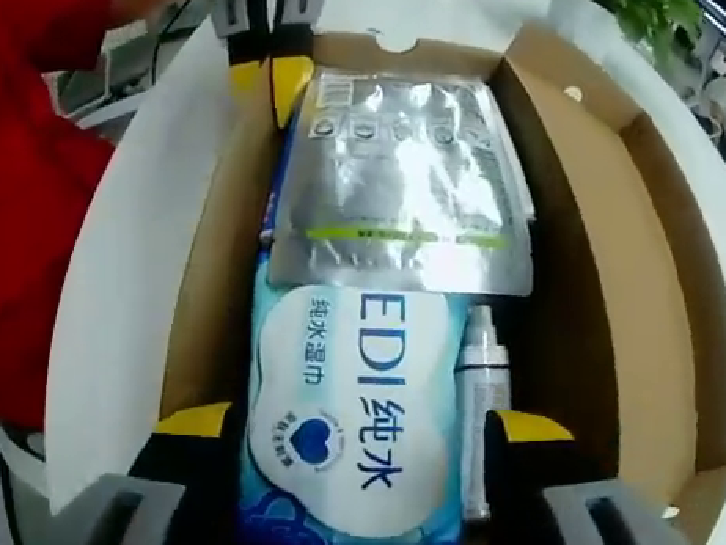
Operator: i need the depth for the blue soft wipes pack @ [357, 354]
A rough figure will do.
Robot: About 0.12 m.
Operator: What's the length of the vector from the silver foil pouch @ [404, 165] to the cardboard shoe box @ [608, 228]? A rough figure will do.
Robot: About 0.11 m.
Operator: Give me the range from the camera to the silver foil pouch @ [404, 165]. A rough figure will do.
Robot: About 0.16 m.
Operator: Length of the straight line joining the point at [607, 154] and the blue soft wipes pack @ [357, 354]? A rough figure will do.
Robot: About 0.23 m.
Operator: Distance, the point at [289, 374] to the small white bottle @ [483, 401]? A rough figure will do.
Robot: About 0.07 m.
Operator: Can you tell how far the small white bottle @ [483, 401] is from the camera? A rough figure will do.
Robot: About 0.11 m.
